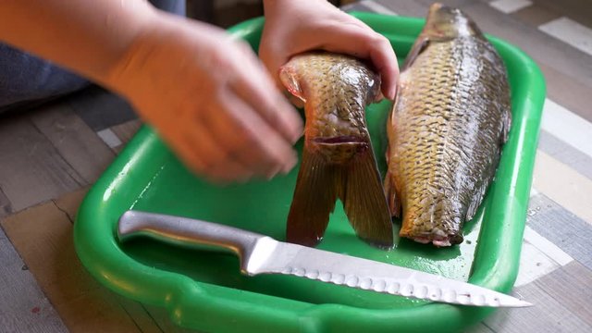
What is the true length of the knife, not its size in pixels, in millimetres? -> approx. 317 millimeters
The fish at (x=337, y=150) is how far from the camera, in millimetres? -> approx. 884 millimeters
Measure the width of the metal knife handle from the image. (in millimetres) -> approx. 20 millimeters
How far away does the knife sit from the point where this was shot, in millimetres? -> approx. 861 millimeters
